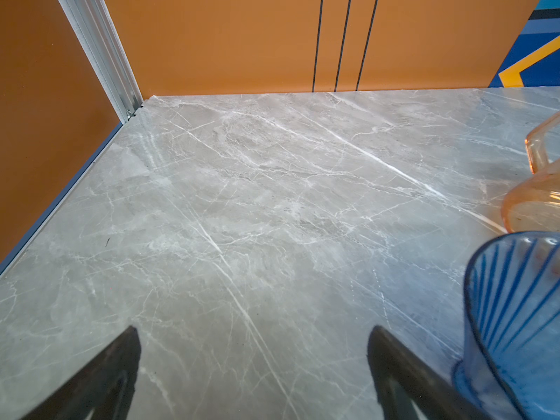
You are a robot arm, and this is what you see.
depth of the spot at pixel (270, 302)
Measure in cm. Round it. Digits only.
18
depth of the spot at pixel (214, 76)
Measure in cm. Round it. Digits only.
40
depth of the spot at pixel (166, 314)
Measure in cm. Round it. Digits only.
17
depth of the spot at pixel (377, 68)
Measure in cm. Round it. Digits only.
40
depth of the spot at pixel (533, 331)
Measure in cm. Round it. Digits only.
13
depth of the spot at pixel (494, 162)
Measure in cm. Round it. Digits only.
27
